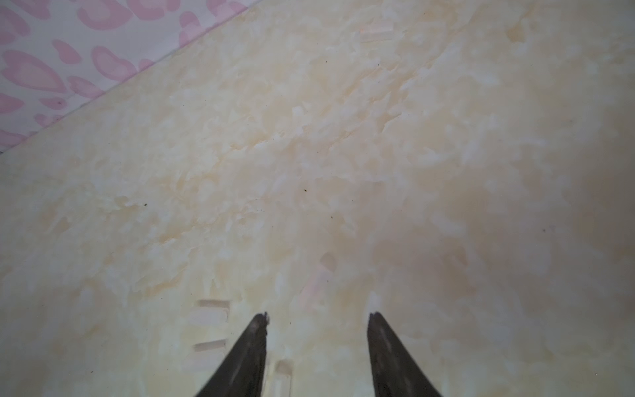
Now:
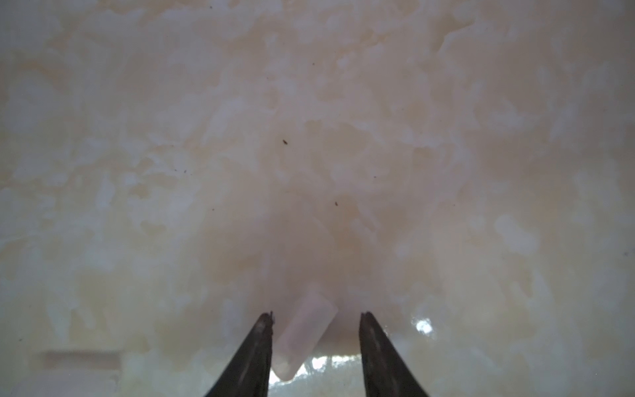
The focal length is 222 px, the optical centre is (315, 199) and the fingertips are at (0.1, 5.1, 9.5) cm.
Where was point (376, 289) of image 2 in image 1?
[357, 263]
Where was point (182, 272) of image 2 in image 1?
[258, 259]
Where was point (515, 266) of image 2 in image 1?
[451, 245]
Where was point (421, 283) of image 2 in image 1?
[385, 258]
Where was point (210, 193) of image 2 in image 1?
[271, 219]
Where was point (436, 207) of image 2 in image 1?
[390, 213]
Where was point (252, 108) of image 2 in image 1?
[290, 177]
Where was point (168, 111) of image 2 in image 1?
[255, 185]
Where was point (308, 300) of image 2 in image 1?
[318, 270]
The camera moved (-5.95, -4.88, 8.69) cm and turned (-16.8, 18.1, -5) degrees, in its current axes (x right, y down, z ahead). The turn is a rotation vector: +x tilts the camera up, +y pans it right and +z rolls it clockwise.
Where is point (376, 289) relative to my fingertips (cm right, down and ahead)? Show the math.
Same point in image 1: (357, 263)
Lens distortion: small
With the camera's turn undone = (357, 263) rotated by (16.8, -18.1, 5) degrees = (283, 196)
Shift in x = 283 - 376 = -93 px
Pixels from centre = 283 - 315 = -32 px
Depth = (focal length × move right - pixels from centre × move ahead) / shift = (222 × (-5.95) - (-32) × 8.69) / (-93) = (-1320.9 - (-278.08)) / (-93) = -1042.82 / (-93) = 11.2 cm
Right of the camera ≈ 3.1 cm
Down from the camera ≈ 4.2 cm
From the fingertips = (right, down, depth) - fingertips = (3.1, 4.2, 11.2) - (0.1, 5.1, 9.5) = (3.0, -0.9, 1.7) cm
Between the fingers? no
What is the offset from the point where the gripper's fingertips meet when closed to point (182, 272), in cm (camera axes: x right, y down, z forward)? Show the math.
Same point in image 1: (258, 259)
Lens distortion: small
With the camera's turn undone = (258, 259) rotated by (16.8, -18.1, 5) degrees = (174, 187)
Shift in y = 187 - 272 = -85 px
Pixels from centre = 187 - 199 = -12 px
Depth = (focal length × move down - pixels from centre × move ahead) / shift = (222 × (-4.88) - (-12) × 8.69) / (-85) = (-1083.36 - (-104.28)) / (-85) = -979.08 / (-85) = 11.5 cm
Right of the camera ≈ -6.9 cm
Down from the camera ≈ 3.5 cm
From the fingertips = (right, down, depth) - fingertips = (-6.9, 3.5, 11.5) - (0.1, 5.1, 9.5) = (-7.0, -1.6, 2.0) cm
Between the fingers? no
